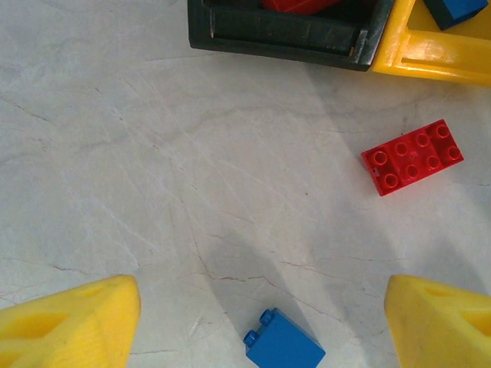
tcp to the red lego @ (413, 158) along the approach axis, how far Answer: Roughly 0.13 m.
Does the TCP fall short of the blue lego @ (283, 351) after 0.04 m along its heading? Reply YES or NO. Answer: YES.
Please state the horizontal and vertical adjustment that aligns the gripper's axis with the blue lego @ (283, 351). Answer: 0.01 m to the right, 0.11 m down.
